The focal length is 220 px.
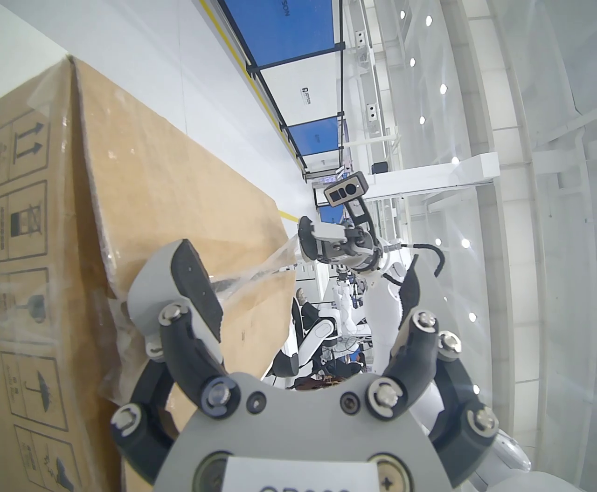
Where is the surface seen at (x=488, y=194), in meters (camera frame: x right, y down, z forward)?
(4.977, -1.416, 5.796)

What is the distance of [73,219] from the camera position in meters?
0.089

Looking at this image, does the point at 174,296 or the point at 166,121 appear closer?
the point at 174,296

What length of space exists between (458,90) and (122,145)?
7.867 meters

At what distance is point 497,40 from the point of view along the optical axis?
4640mm

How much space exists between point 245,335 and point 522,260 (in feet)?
21.891

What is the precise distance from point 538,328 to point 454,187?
387.4 centimetres

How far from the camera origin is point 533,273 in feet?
15.106

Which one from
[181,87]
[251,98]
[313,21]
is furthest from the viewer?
[251,98]

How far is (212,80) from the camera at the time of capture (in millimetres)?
1827

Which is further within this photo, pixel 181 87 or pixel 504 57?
pixel 504 57

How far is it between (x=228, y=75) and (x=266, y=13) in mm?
660

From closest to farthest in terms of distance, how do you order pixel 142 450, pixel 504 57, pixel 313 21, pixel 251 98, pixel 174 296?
1. pixel 142 450
2. pixel 174 296
3. pixel 313 21
4. pixel 251 98
5. pixel 504 57

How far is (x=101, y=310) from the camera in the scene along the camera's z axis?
3.75 inches

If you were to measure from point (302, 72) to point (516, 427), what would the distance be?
8198 mm

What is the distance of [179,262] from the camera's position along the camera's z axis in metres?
0.096

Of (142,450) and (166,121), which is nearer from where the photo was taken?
(142,450)

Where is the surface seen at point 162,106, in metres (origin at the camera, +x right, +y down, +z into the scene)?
(-0.810, -0.802, 1.222)

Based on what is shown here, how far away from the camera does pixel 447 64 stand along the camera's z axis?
5338mm

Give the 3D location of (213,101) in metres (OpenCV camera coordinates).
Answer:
(-0.757, -1.210, 1.809)

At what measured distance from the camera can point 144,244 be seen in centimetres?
11.6

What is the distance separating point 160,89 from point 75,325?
1630 millimetres

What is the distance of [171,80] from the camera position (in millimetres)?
1312
